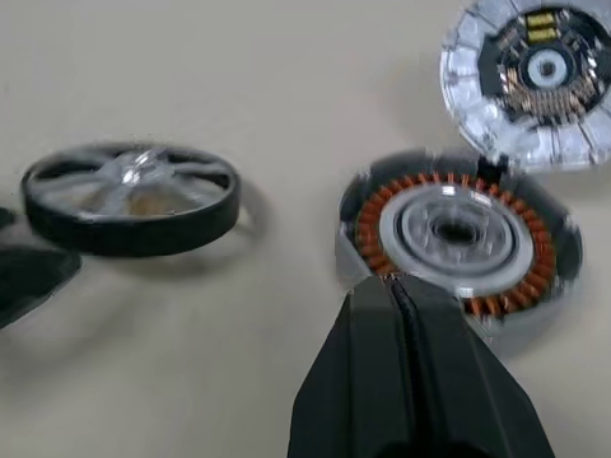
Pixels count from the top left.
(1) How much distance separates the camera from the spot at (213, 251) (millimeters)?
Solution: 217 mm.
(2) Ranking the spot at (549, 270) and the spot at (325, 261) by distance from the camera, which comes out farther?
Solution: The spot at (325, 261).
(3) does the spot at (152, 313) sit further than 100 mm away from the lens
Reply YES or NO.
Solution: YES.
(4) Taking 40 mm as the threshold, is the spot at (345, 391) beyond it from the camera? Reply YES or NO.
Solution: YES.
